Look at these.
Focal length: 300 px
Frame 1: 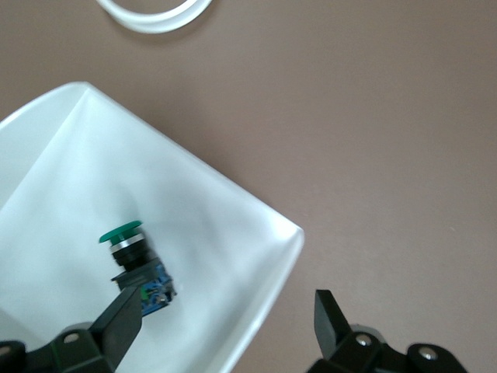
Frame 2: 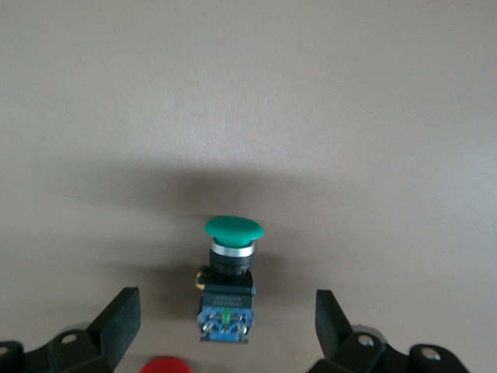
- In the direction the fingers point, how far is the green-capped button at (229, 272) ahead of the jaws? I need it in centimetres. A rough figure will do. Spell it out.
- three centimetres
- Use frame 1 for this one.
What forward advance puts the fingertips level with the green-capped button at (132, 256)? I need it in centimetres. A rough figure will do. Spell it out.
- nine centimetres
